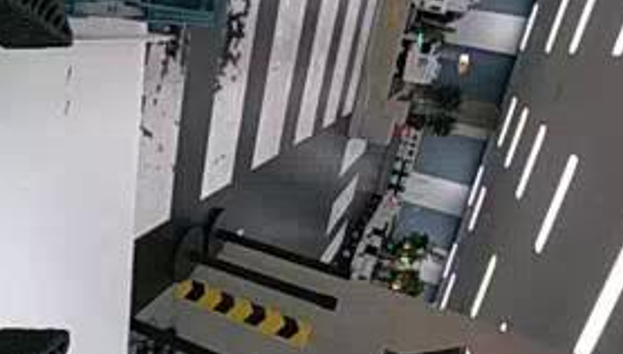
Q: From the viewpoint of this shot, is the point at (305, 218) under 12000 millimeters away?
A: Yes
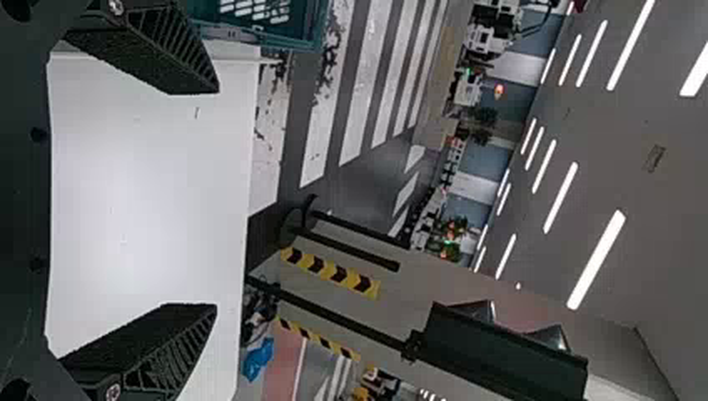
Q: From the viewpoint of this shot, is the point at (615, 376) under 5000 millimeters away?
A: Yes
